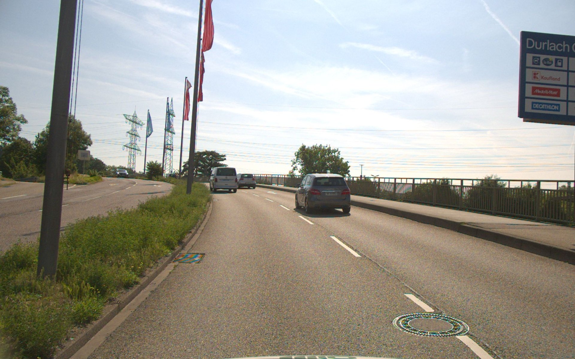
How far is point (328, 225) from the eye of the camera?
14793 mm

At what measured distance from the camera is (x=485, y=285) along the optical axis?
22.4ft

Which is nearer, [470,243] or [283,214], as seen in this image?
[470,243]

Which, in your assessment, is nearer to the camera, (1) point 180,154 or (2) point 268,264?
(2) point 268,264

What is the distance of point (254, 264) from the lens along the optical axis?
8475 mm

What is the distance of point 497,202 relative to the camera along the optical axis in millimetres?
17029

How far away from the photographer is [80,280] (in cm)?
558

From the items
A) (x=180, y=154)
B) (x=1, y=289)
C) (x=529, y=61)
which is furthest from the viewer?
(x=180, y=154)

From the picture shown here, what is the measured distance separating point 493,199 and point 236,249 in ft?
36.1

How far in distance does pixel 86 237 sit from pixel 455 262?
6.24 m

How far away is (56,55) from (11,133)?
42.3 metres

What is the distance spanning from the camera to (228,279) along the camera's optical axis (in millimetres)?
7291

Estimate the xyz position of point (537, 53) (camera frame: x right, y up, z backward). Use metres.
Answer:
(5.88, 2.81, -11.60)

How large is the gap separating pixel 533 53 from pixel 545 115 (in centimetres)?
146

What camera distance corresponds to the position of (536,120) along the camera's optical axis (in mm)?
11733

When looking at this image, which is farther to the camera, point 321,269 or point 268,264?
point 268,264

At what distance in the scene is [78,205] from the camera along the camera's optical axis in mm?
19474

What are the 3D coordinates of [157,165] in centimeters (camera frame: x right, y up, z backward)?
(-2050, 166, -7340)

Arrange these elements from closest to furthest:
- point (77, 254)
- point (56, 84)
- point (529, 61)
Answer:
point (56, 84) < point (77, 254) < point (529, 61)

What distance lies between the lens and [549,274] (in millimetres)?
7593

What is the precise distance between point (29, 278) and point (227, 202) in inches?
813

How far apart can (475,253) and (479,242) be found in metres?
1.53

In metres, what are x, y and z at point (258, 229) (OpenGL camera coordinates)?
(-0.96, -1.46, -13.87)
